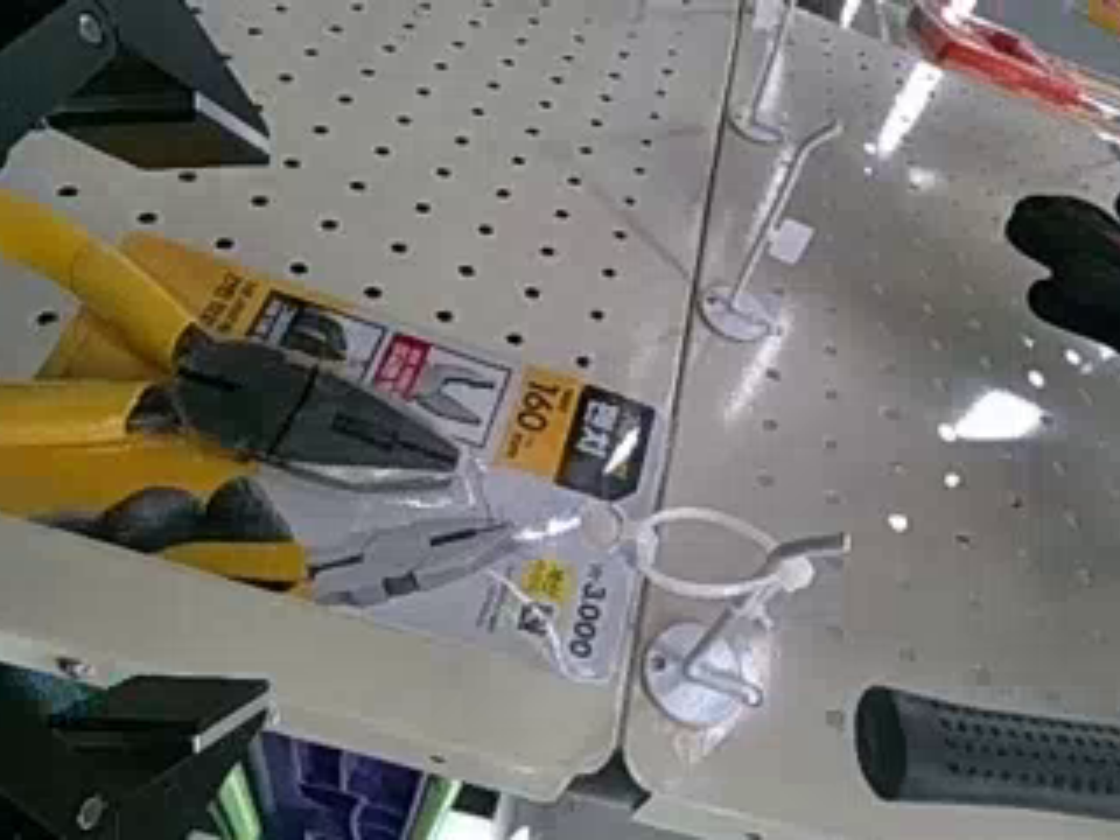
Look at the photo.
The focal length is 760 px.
So how long's the pliers near (397, 561)?
4.2 cm
depth from camera for the pliers near (397, 561)
15.8 cm
How wide is the pliers near (397, 561), for grasping purposes?
1.4 cm
